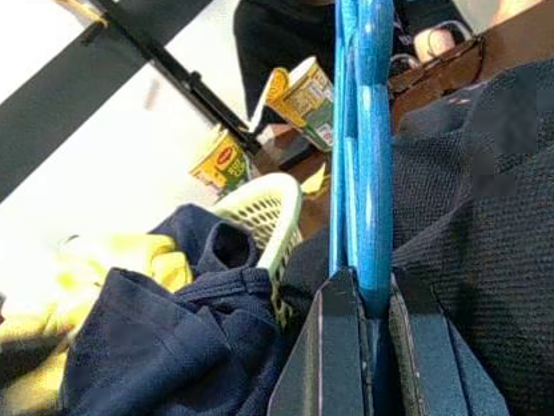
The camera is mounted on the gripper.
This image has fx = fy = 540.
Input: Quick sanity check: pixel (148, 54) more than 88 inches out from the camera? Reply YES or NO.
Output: NO
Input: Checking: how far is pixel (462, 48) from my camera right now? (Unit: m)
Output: It's 0.555 meters away.
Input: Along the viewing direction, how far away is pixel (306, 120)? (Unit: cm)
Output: 66.4 centimeters from the camera.
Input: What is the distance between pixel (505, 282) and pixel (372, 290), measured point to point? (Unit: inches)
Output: I get 1.1 inches.
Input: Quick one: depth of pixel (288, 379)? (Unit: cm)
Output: 8.0 centimeters, roughly.
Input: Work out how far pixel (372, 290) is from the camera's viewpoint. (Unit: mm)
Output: Pixel (372, 290) sits about 92 millimeters away.
